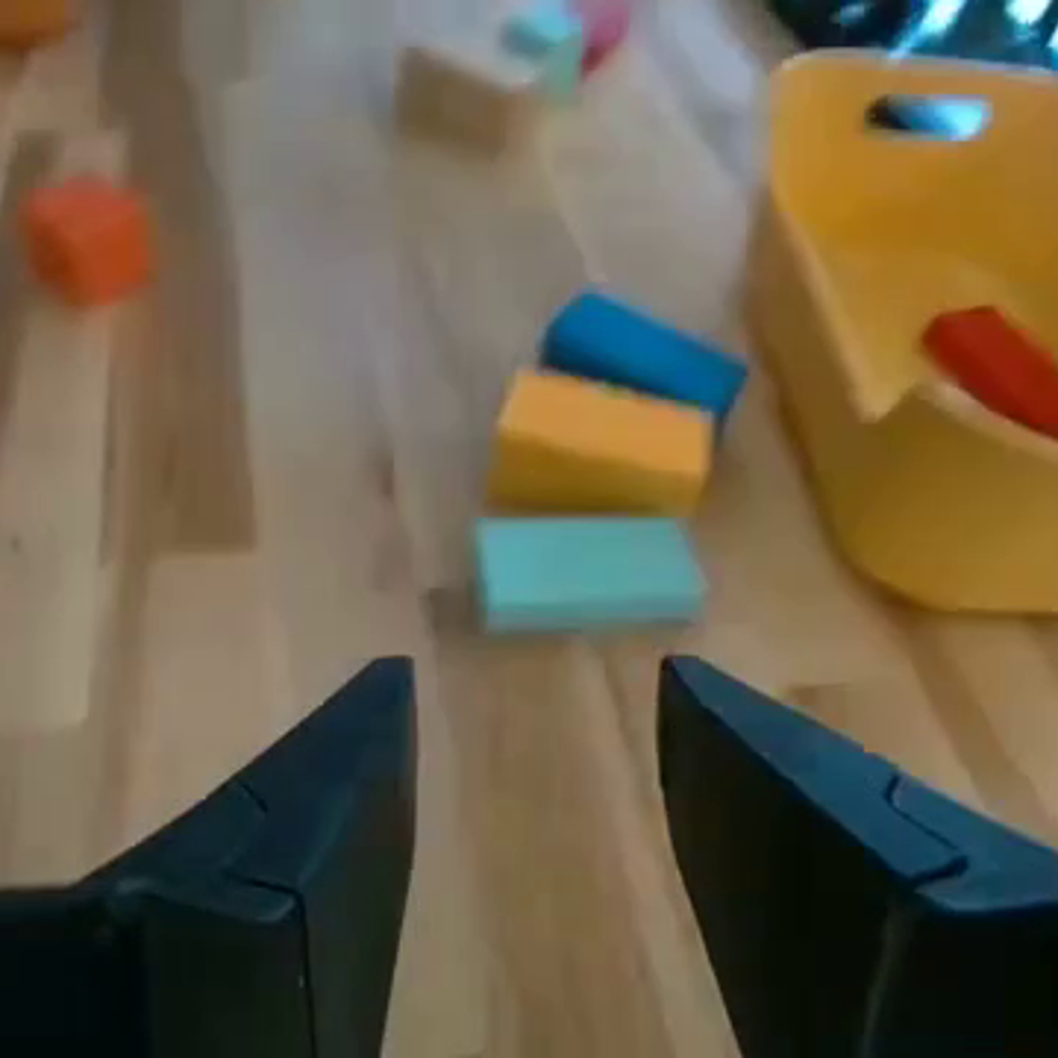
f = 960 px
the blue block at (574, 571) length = 6.1 centimeters
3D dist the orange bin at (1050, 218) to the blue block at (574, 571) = 26.3 centimeters
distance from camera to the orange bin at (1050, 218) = 37.0 centimeters
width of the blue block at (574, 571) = 3.2 centimeters
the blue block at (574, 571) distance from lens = 26.0 centimeters
